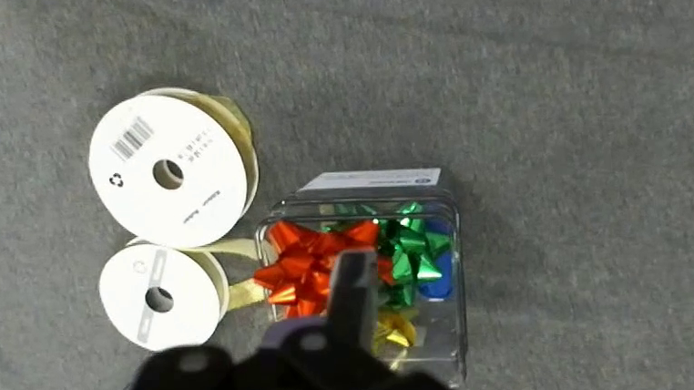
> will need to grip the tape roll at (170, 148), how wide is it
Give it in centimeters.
10.4
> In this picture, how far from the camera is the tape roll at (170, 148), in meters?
0.408
